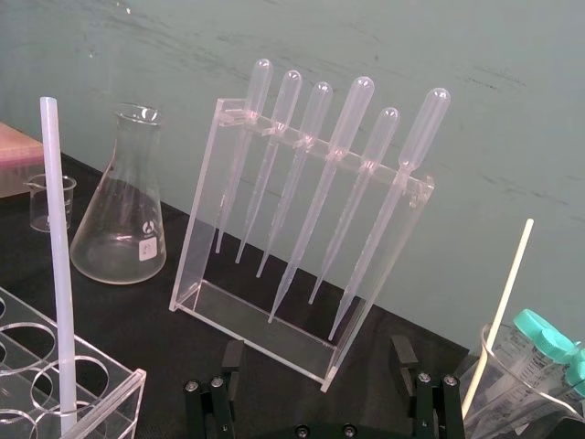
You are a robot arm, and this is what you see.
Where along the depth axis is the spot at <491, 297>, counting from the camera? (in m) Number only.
0.647
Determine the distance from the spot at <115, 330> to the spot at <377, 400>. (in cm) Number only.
22.4
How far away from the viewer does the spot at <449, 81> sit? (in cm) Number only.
56.7
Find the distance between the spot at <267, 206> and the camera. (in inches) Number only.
27.8
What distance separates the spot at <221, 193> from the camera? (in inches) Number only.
12.1
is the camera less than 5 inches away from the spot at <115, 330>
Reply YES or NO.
NO
